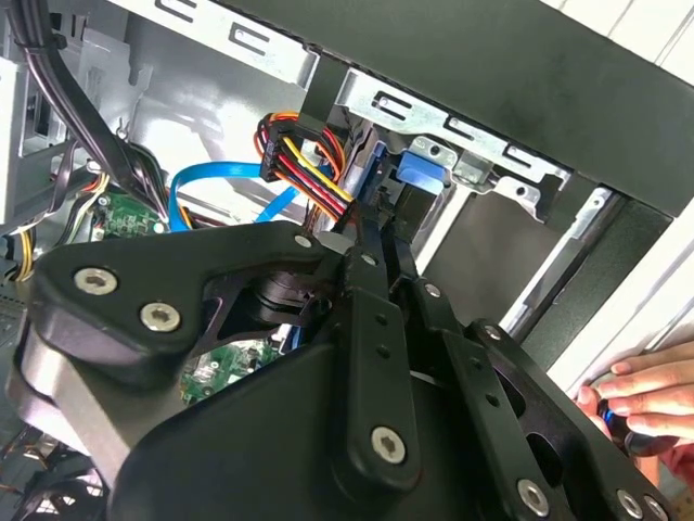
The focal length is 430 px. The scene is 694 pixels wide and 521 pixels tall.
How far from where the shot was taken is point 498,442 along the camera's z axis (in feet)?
0.239

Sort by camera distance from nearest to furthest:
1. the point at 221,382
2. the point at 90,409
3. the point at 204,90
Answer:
the point at 90,409 → the point at 204,90 → the point at 221,382

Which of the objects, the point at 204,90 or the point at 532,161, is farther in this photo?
the point at 204,90

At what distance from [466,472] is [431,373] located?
0.028 meters

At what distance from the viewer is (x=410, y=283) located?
0.435ft

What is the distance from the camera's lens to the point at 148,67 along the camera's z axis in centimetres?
23.1

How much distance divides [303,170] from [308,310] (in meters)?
0.065

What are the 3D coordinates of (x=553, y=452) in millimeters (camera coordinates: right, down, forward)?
(46, 43, 94)

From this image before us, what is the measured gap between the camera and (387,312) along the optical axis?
9.5 centimetres

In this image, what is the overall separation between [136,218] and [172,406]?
28.4 cm

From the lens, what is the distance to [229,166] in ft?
0.632

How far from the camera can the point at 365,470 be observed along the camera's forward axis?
2.28 inches

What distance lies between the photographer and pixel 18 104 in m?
0.144

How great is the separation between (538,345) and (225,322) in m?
0.125

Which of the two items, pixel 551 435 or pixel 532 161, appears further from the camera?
pixel 532 161

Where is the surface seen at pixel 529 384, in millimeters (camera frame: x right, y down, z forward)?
(45, 31, 104)

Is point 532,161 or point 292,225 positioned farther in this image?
point 532,161

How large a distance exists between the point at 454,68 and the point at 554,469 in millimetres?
107

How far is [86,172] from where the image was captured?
0.267 meters

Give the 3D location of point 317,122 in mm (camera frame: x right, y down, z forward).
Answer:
(-9, -43, 137)

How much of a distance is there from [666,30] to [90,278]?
0.358 m

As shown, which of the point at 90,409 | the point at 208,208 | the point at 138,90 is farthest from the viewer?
the point at 208,208

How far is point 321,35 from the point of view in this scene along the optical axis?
122mm
